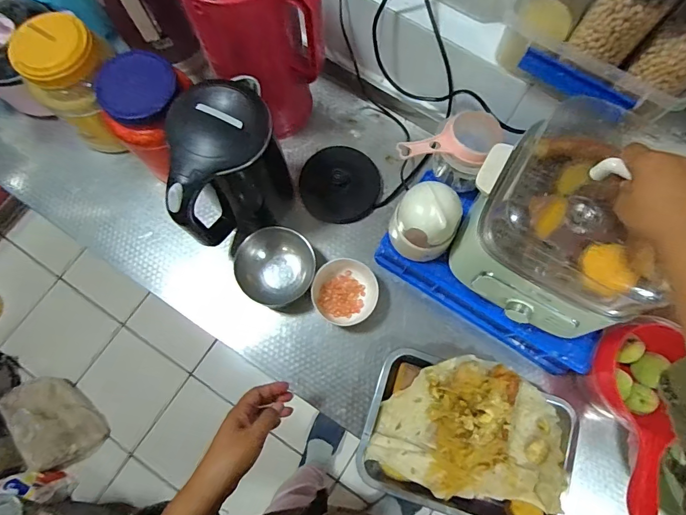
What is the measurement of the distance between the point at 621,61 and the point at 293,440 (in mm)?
1292

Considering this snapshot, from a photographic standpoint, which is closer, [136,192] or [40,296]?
[136,192]

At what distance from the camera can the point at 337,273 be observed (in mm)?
698

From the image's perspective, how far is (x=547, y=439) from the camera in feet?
2.036

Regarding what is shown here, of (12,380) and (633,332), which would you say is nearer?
(633,332)

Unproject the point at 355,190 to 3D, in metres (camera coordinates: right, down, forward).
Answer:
(0.024, -0.122, 0.737)

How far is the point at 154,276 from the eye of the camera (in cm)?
72.2

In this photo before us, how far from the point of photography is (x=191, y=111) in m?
0.516

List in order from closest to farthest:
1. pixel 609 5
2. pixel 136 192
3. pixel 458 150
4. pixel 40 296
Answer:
1. pixel 609 5
2. pixel 458 150
3. pixel 136 192
4. pixel 40 296

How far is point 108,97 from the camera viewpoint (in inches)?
22.31

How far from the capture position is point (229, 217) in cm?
65.7

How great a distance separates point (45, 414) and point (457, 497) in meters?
1.371

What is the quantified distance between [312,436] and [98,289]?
97.4cm

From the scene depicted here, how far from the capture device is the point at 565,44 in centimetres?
52.4

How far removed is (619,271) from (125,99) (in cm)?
68.8

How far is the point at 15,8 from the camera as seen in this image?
0.722m

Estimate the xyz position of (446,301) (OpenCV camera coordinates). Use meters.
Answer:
(0.178, 0.075, 0.679)

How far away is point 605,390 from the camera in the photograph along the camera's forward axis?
1.895 ft

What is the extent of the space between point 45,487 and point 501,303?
1495mm

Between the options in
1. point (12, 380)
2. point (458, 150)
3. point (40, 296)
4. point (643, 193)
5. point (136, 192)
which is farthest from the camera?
point (40, 296)

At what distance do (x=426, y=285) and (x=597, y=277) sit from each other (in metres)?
0.252

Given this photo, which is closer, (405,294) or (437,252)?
(437,252)

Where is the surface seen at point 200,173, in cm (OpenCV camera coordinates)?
(-17.7, -10.4, 50.7)
